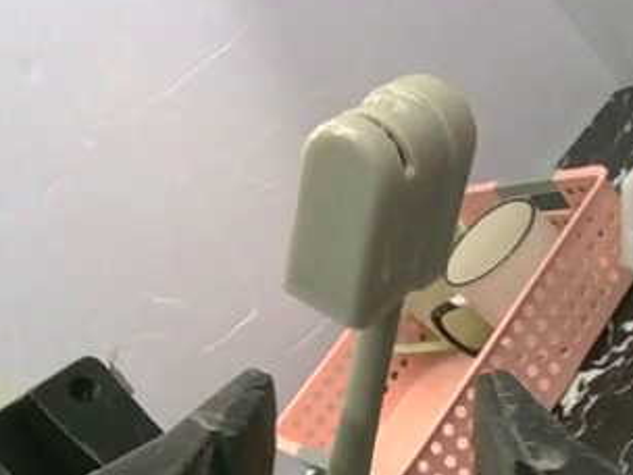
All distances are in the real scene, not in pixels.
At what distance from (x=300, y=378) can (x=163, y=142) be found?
247mm

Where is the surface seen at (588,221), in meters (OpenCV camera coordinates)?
(0.199, -0.011, 0.644)

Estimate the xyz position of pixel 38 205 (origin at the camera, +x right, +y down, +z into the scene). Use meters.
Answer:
(-0.223, -0.025, 0.764)

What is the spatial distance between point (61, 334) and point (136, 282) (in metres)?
0.074

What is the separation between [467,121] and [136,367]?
0.714 meters

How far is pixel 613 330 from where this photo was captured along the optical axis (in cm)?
65.3

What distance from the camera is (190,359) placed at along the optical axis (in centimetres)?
81.2

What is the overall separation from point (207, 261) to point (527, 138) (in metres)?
0.354

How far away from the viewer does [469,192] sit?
2.674ft

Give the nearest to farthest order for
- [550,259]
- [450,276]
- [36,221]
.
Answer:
[550,259] → [450,276] → [36,221]

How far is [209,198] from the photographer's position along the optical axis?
2.663ft

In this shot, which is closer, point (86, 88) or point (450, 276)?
point (450, 276)

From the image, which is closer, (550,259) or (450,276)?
(550,259)

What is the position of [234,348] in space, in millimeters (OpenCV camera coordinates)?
(-72, 102, 825)

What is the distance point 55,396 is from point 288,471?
632 mm

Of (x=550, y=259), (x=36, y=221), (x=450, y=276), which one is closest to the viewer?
(x=550, y=259)

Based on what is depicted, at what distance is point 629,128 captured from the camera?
0.863 m

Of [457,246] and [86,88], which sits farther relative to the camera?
[86,88]

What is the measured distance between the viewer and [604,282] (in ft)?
2.157

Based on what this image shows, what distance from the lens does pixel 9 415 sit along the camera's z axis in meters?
0.237

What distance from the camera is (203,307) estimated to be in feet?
2.670

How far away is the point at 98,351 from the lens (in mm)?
784

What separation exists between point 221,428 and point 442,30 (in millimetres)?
815
